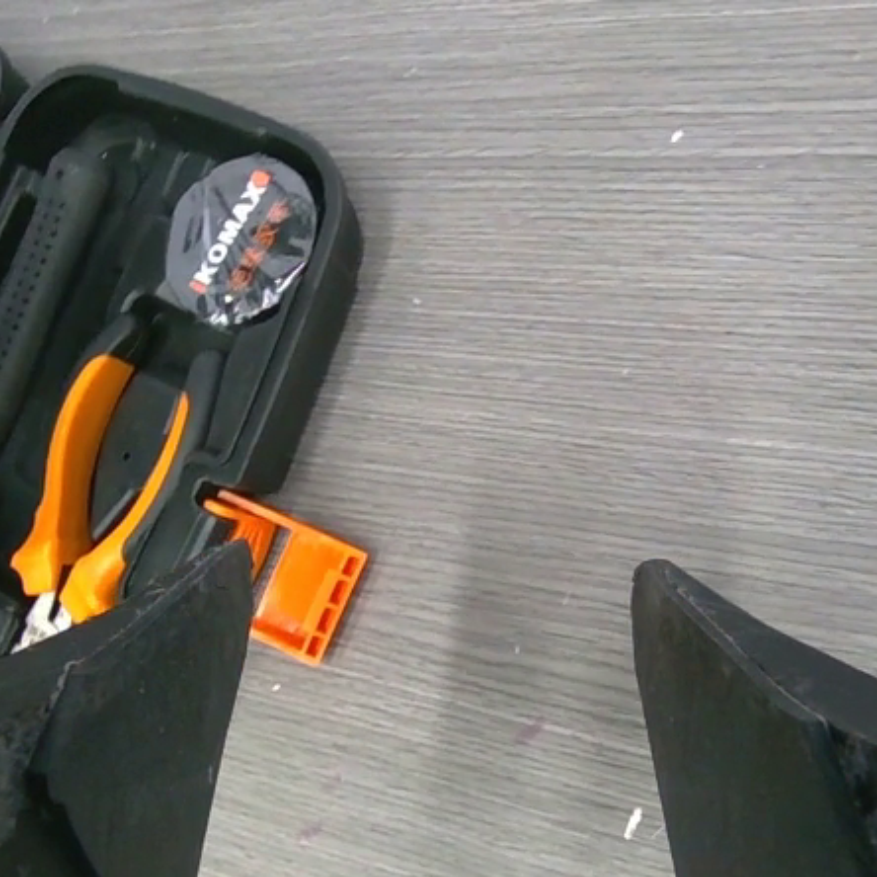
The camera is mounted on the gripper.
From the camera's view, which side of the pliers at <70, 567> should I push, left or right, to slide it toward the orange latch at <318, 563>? left
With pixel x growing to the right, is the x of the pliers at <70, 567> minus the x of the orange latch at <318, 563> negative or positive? negative
